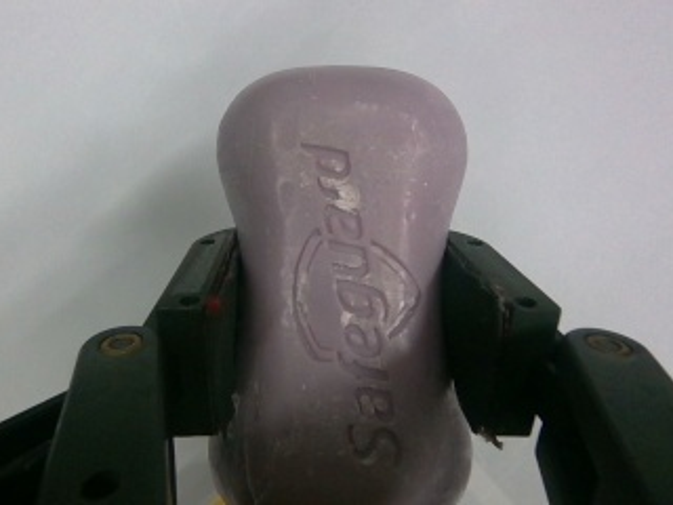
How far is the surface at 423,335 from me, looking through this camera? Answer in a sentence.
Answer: The range from the camera to the surface at 423,335 is 0.086 meters.
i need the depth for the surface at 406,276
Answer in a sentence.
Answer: Looking through the camera, the surface at 406,276 is about 0.086 meters away.
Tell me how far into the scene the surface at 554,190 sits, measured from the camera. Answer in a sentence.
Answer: Measured from the camera, the surface at 554,190 is 0.191 meters away.
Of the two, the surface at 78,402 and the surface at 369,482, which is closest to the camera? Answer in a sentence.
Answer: Of the two, the surface at 78,402 and the surface at 369,482, the one nearest the camera is the surface at 78,402.
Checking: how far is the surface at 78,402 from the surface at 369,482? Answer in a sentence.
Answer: A string stretched from the surface at 78,402 to the surface at 369,482 would measure 0.049 meters.
